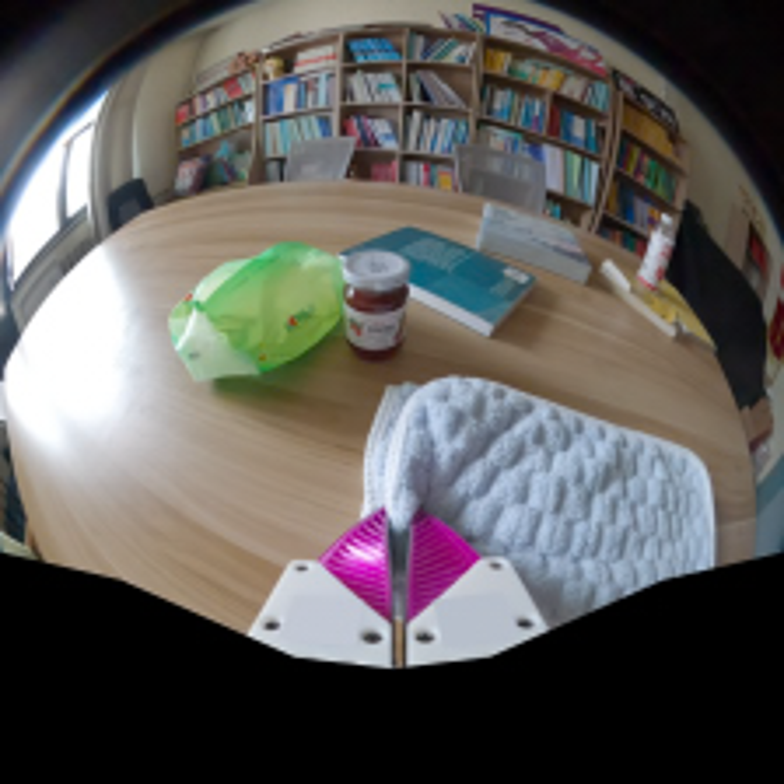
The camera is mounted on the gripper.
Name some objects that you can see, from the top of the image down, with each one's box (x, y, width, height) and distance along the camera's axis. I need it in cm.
- gray chair: [284, 136, 73, 46]; 141.8 cm
- gray chair: [455, 144, 91, 70]; 98.5 cm
- teal book: [343, 228, 193, 108]; 36.1 cm
- green plastic bag: [168, 242, 175, 140]; 25.2 cm
- glass jam jar: [340, 248, 70, 112]; 23.3 cm

